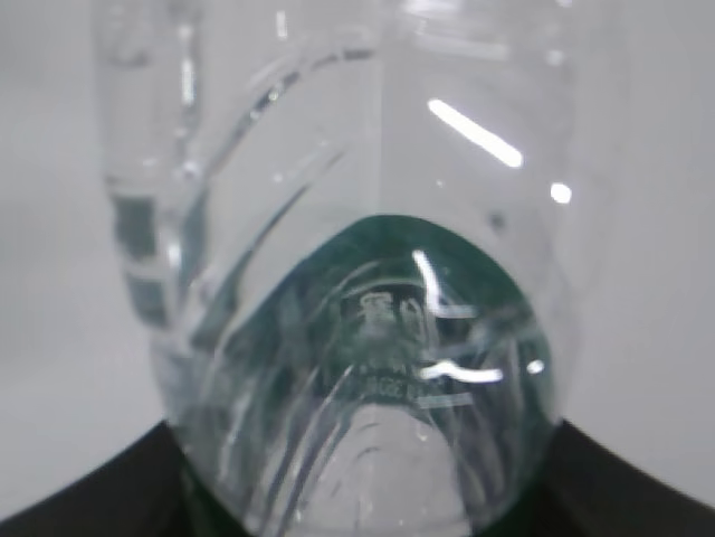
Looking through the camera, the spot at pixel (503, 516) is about 3in away.
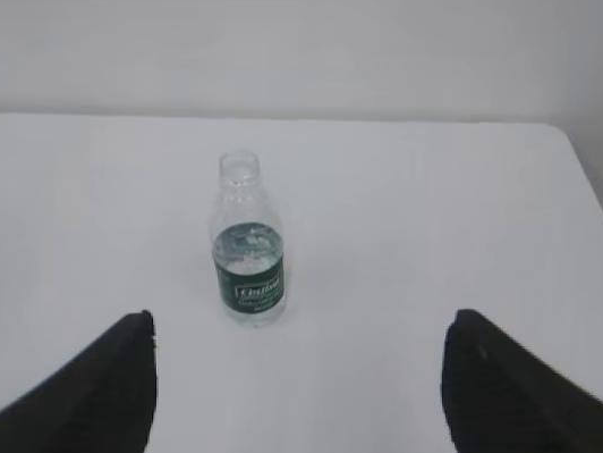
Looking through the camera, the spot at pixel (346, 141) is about 27in away.
